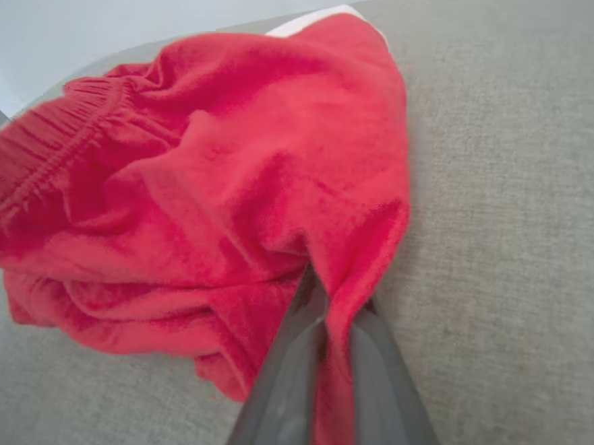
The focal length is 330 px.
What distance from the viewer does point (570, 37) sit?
15.7cm

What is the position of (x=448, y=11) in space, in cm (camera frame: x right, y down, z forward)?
(10.6, -14.9, 23.1)

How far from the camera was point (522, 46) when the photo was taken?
0.17 metres

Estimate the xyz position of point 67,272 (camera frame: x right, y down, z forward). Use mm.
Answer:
(-80, 18, 126)

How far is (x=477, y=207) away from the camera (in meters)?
0.11

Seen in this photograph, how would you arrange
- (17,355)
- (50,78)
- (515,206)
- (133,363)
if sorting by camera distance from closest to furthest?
(515,206)
(133,363)
(17,355)
(50,78)

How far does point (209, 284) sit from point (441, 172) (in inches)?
3.79

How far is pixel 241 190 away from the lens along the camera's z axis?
10.5 centimetres

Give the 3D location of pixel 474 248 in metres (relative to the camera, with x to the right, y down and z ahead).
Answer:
(0.059, 0.008, 0.103)

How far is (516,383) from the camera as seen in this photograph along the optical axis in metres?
0.08

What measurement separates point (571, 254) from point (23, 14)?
99.6 cm

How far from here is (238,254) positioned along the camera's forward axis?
0.366 ft

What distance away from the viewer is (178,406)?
11.2 cm

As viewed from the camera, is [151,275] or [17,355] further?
[17,355]

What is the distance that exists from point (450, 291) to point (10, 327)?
20.8 centimetres

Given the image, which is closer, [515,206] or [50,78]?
[515,206]

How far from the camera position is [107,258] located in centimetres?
12.4

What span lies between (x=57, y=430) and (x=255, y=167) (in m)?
0.13

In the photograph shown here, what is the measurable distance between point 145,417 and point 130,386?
0.049ft

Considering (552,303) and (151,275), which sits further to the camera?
(151,275)

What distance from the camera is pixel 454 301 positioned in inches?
3.74

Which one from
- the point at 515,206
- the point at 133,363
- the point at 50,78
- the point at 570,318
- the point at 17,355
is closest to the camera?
the point at 570,318

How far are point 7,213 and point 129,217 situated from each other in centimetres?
3.9
